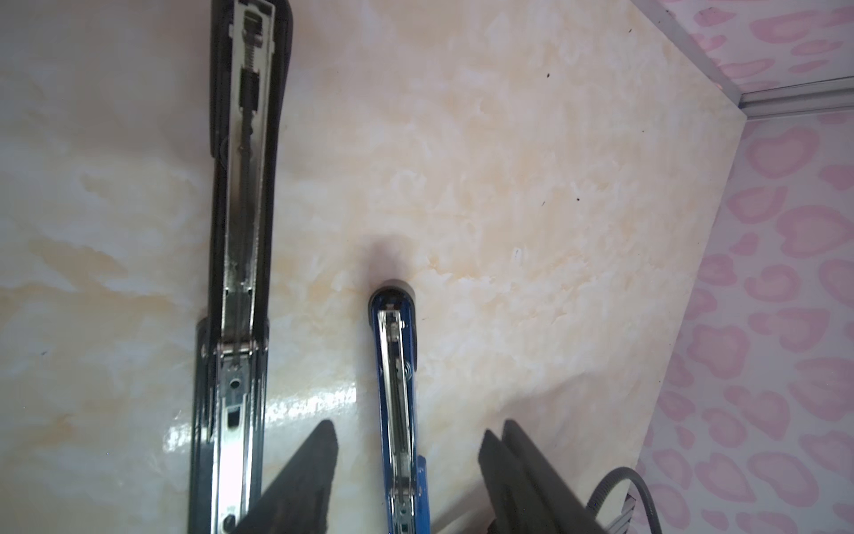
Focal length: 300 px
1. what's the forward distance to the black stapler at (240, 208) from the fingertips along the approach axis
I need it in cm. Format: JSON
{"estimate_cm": 6.1}
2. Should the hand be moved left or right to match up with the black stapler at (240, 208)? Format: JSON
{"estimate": "left"}
